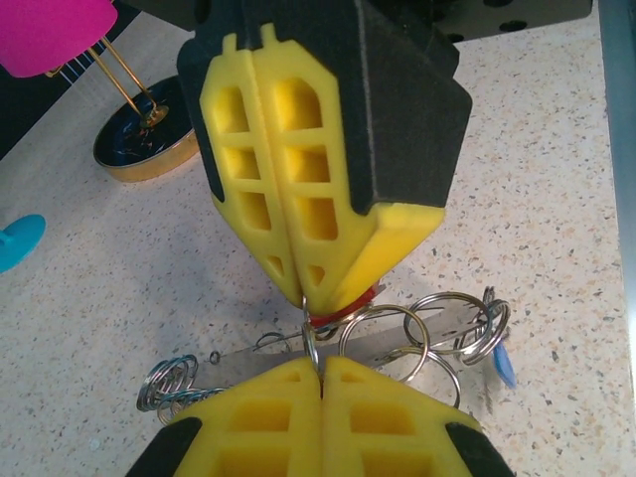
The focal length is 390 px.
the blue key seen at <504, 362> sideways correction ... Right 8.8cm
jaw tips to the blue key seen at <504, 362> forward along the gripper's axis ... 7.3cm
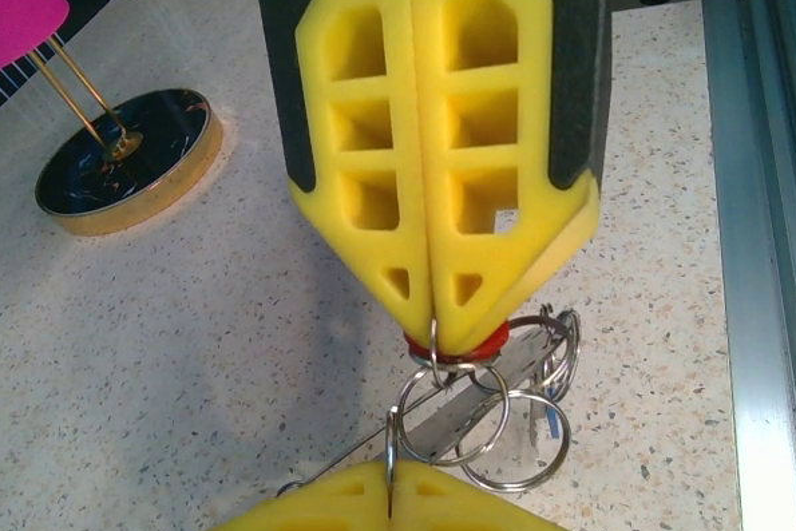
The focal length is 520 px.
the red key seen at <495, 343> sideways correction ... Right 1.9cm
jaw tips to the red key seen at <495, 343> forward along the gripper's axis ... 1.6cm
